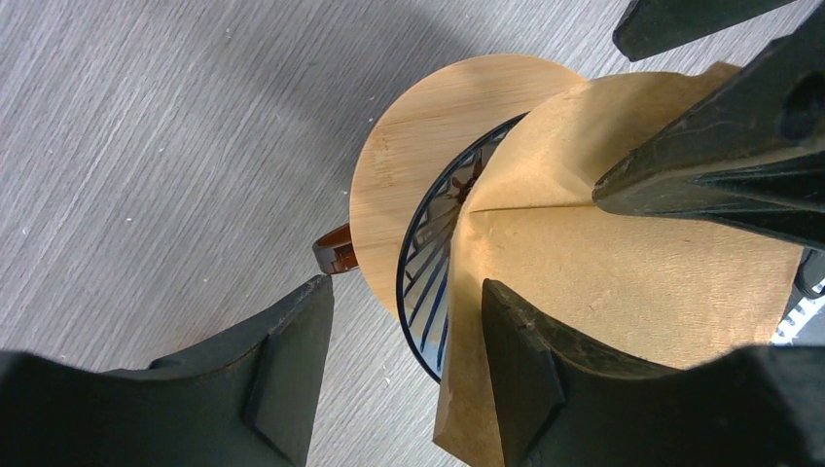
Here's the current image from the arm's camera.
How far is the round wooden disc located at <488, 88> beyond where the jaws currently end, along the gripper axis in inches? -> 2.3
How far are the gripper fingertips from the brown paper coffee filter located at <671, 287> in inches? -> 3.5
Find the left/right offset of the round wooden disc located at <488, 88> relative to the tips of the gripper. Report lengths in inches. Use signs: + is right. -> +1.2
